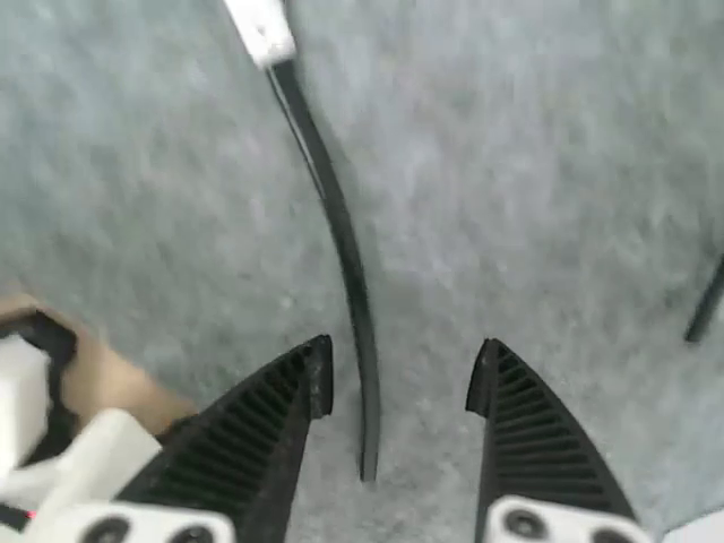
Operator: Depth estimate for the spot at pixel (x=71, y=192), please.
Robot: 12.2 centimetres
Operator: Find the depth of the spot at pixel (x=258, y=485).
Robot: 8.4 centimetres
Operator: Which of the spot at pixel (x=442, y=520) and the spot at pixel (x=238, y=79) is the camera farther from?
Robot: the spot at pixel (x=442, y=520)
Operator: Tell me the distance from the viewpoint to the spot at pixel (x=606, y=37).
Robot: 11.5 centimetres
